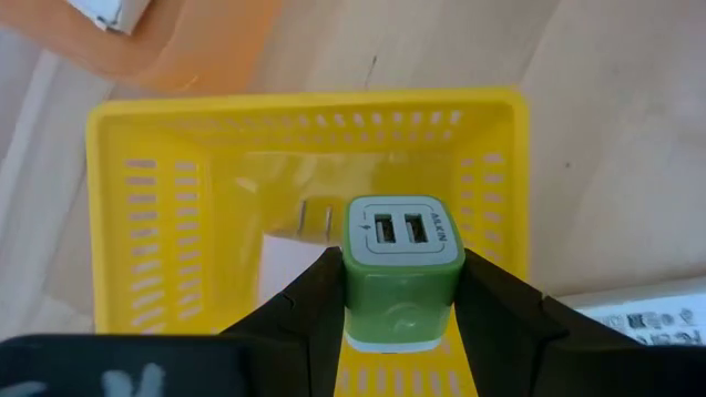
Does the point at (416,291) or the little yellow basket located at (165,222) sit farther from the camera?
The little yellow basket located at (165,222)
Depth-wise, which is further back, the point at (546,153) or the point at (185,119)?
The point at (546,153)
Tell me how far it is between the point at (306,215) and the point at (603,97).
151 mm
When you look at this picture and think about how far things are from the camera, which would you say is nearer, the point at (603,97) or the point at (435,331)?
The point at (435,331)
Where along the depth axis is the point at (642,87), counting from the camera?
163 mm
